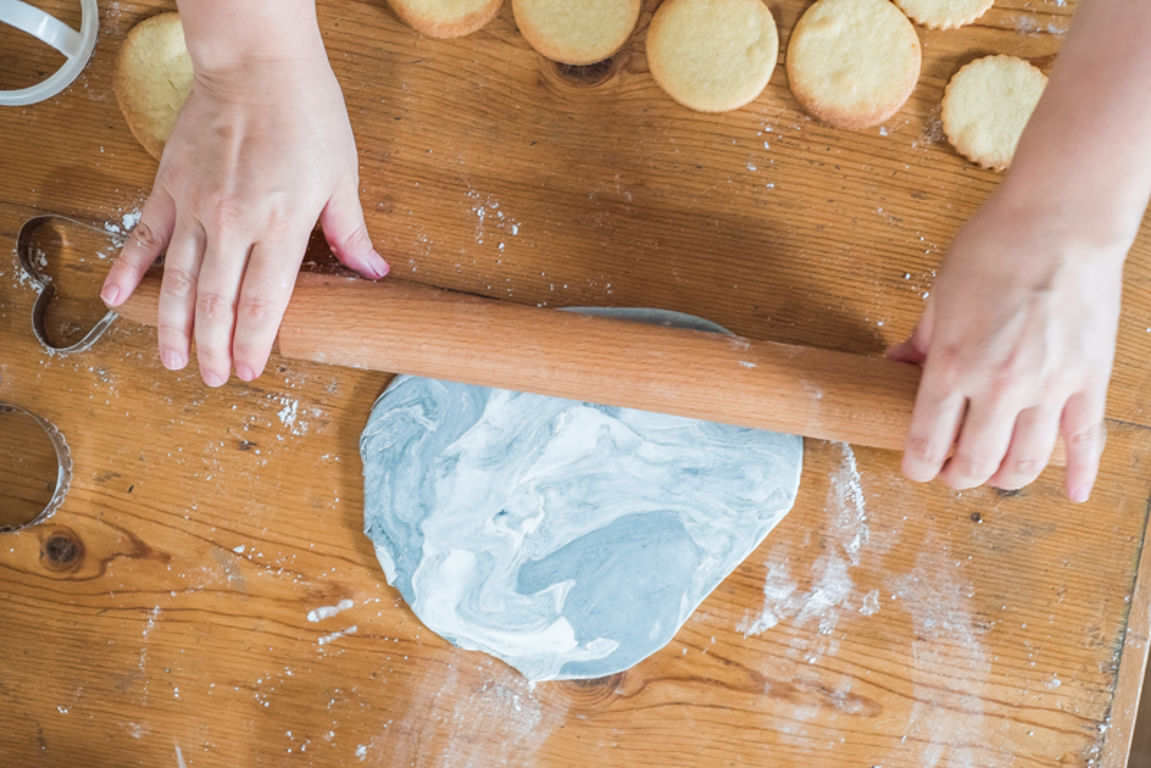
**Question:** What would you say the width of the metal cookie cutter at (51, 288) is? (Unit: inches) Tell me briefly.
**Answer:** Around 2.5in, I'd say.

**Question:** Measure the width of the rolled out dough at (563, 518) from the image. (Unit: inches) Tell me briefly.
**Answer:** Best guess: 7.2in.

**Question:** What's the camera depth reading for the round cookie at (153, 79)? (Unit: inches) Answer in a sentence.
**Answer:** I'd say 17.4in.

